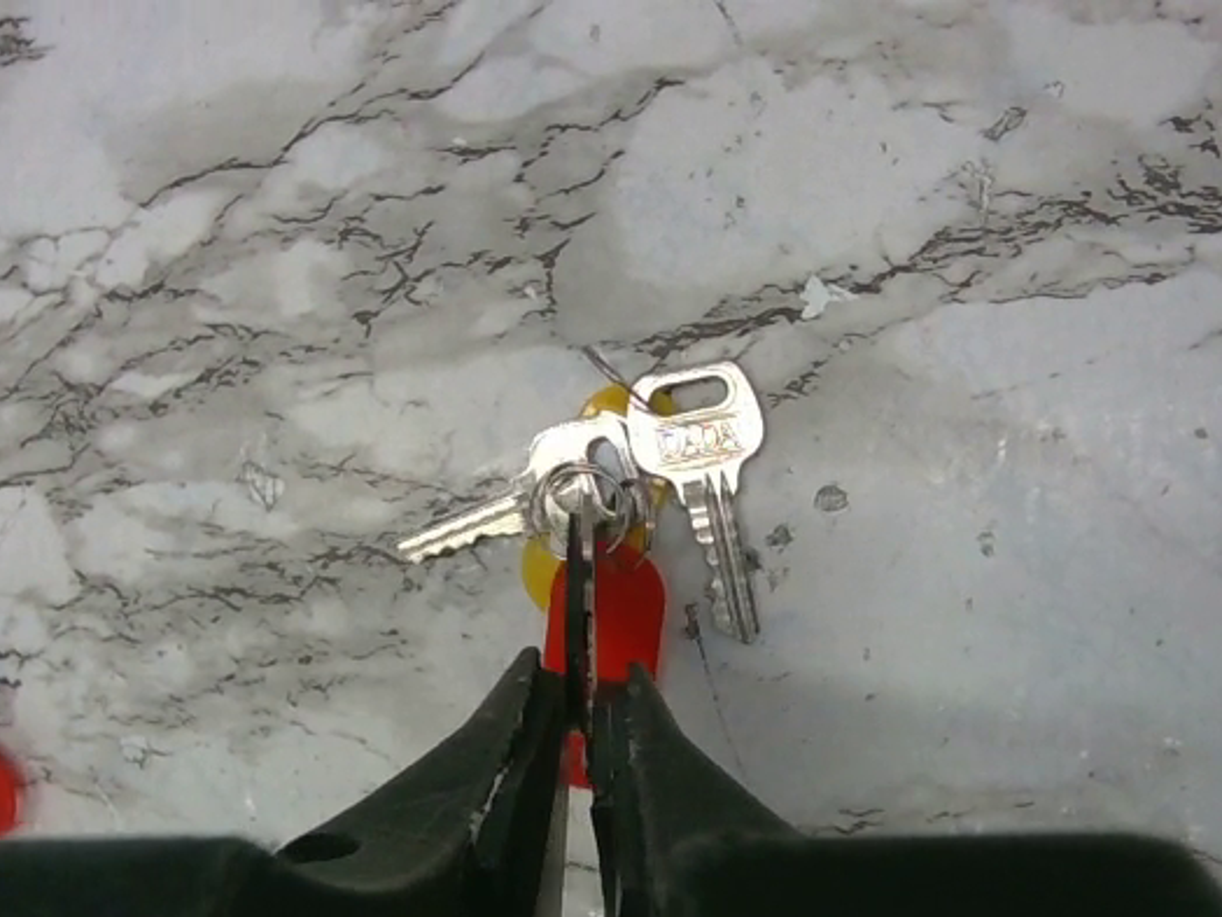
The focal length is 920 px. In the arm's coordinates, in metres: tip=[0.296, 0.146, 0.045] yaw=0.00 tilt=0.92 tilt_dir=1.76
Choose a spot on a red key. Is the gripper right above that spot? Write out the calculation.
Red key: pixel (628, 582)
Where the gripper would land: (597, 682)
Gap right in the image ≈ 0.002 m
Gap up in the image ≈ 0.017 m
Image right, in the arm's axes = (cos(yaw), sin(yaw)) = (cos(0.00), sin(0.00)) = (1.000, 0.000)
Image up, in the arm's axes = (-sin(yaw), cos(yaw)) = (0.000, 1.000)
Move = gap right · image right + gap up · image up = 0.002 · (1.000, 0.000) + 0.017 · (0.000, 1.000) = (0.002, 0.017) m
Target = tip + move = (0.296, 0.146) + (0.002, 0.017) = (0.298, 0.163) m
Length of the move = √(0.002² + 0.017²) = 0.017 m
Lined up (within 0.02 m)? 0.017 < 0.02, so yes
